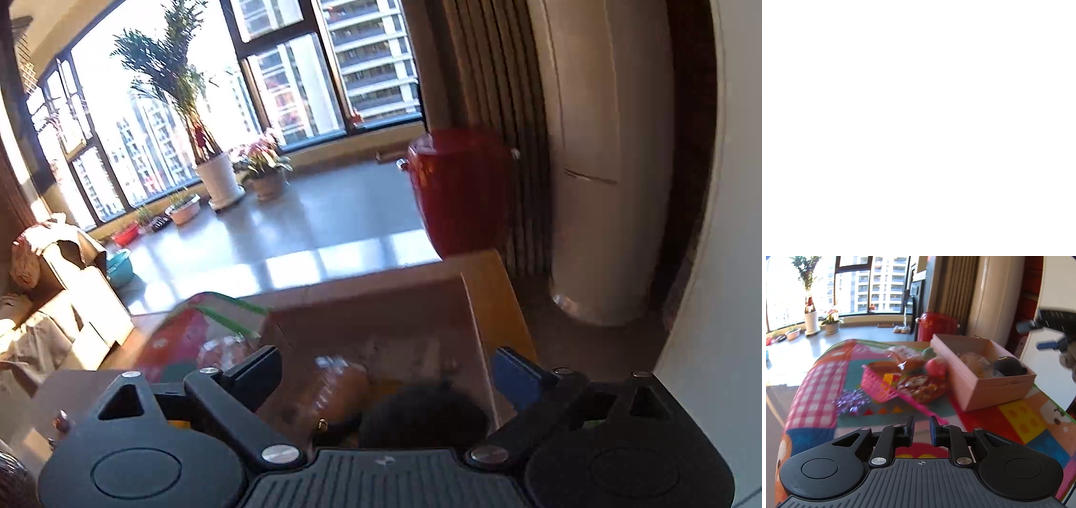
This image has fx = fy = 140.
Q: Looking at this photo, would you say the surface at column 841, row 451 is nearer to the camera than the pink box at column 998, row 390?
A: Yes.
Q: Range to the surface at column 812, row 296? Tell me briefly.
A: Somewhere near 1615 millimetres.
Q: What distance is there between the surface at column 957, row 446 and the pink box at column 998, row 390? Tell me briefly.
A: ~202 millimetres
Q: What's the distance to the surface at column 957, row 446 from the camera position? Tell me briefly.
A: Estimated at 72 millimetres.
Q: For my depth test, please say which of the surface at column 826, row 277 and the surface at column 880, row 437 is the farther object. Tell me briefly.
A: It would be the surface at column 826, row 277.
